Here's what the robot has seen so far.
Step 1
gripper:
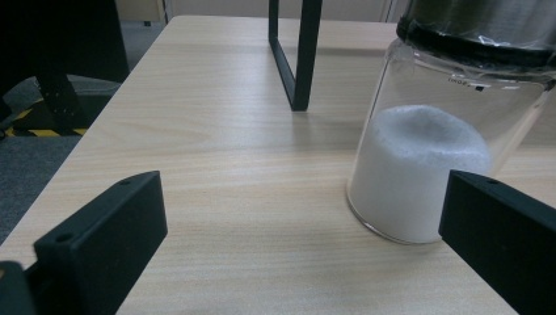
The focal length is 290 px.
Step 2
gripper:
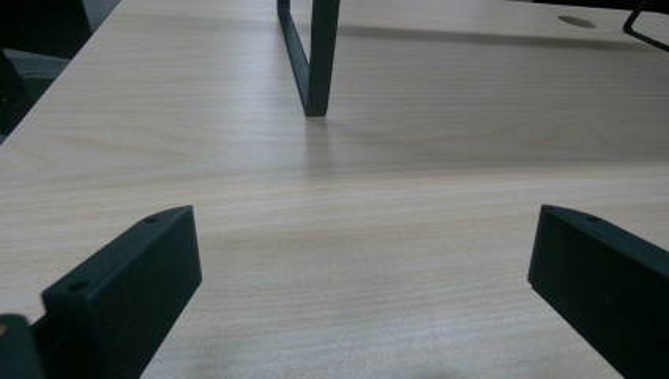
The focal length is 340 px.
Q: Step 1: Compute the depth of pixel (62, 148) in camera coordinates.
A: 108.5 centimeters
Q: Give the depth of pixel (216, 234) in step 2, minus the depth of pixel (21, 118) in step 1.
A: -98.9 centimeters
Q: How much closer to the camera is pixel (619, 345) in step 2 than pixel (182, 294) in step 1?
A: 8.2 centimeters
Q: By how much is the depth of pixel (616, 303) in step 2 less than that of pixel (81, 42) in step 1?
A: 107.0 centimeters
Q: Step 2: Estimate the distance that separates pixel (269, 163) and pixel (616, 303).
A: 22.4 centimeters
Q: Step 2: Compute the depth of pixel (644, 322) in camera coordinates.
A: 8.3 centimeters
